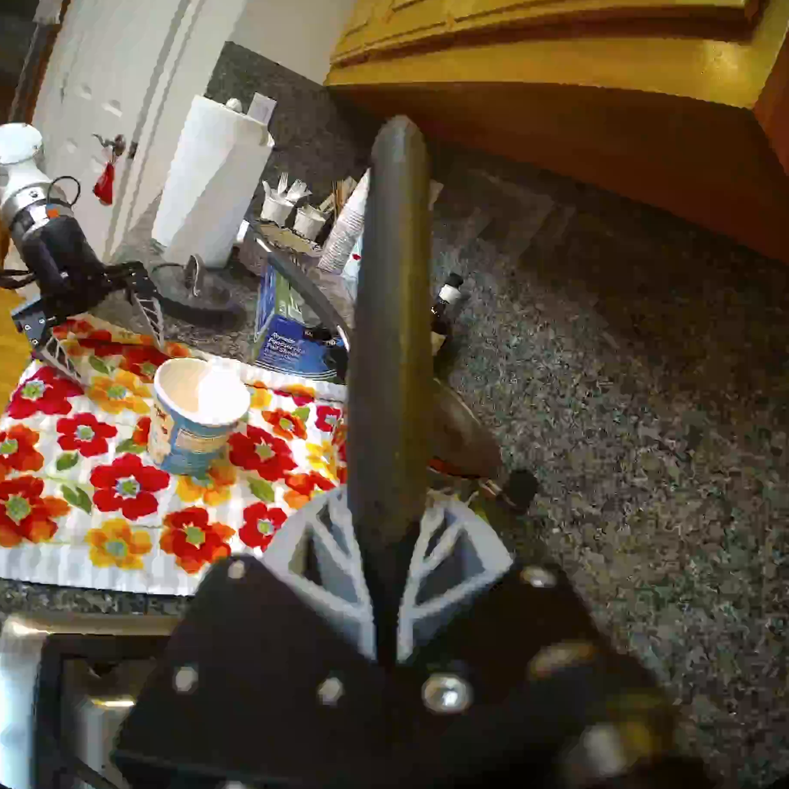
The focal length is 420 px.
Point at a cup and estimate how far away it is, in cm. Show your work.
Position in the image: (202, 398)
Edge pixels: (189, 475), (205, 361)
Apparent size = sqrt((205 - 189)^2 + (475 - 361)^2) = 115 px
True size: about 11.3 cm
Distance = focal length * true size / apparent size = 420 * 11.3 / 115 = 41.3 cm
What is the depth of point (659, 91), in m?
0.233
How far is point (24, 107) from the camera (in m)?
1.472
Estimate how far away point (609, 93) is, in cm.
28.1
